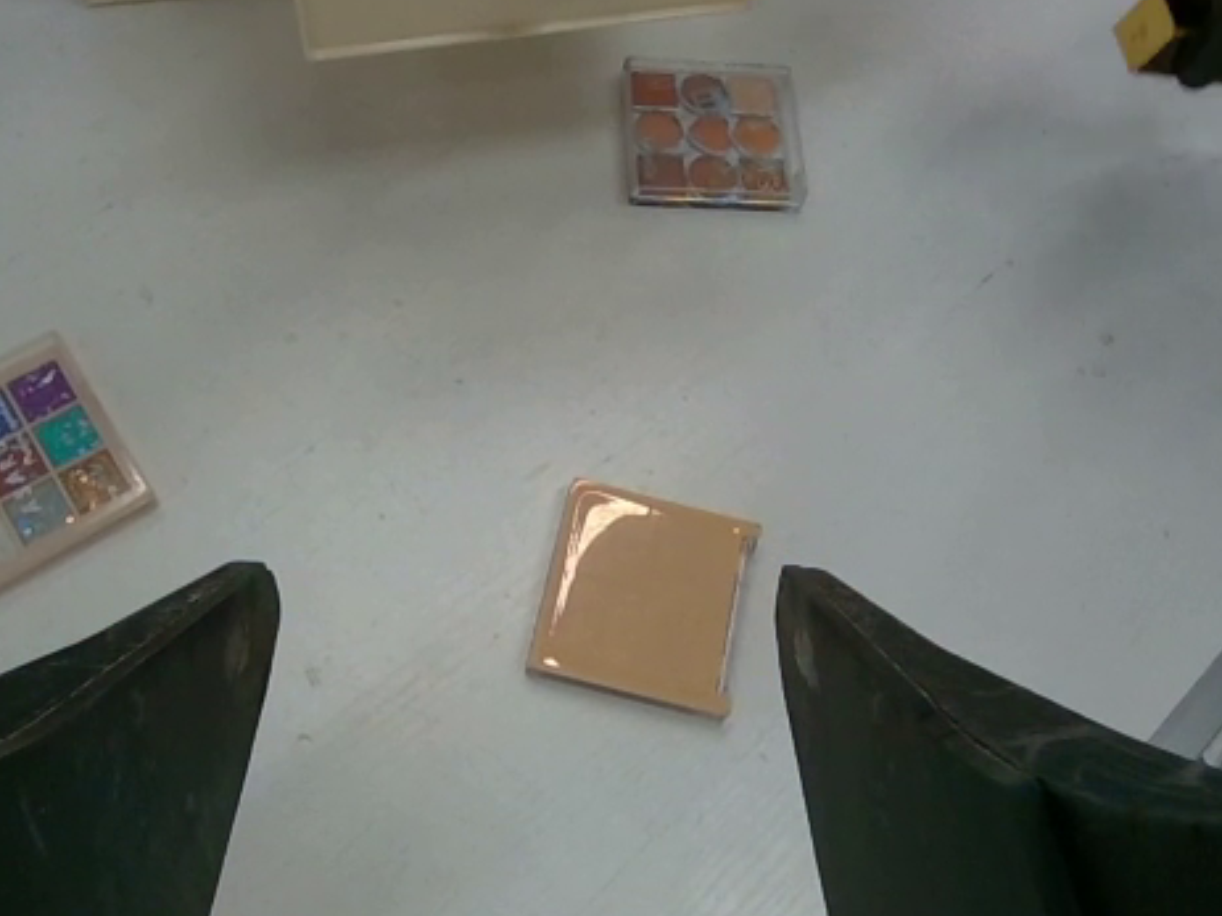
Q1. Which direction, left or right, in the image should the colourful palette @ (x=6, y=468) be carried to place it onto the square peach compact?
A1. right

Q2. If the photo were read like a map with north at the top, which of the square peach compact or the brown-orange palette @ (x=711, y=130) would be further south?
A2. the square peach compact

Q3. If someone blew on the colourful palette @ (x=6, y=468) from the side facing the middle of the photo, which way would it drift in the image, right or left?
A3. left

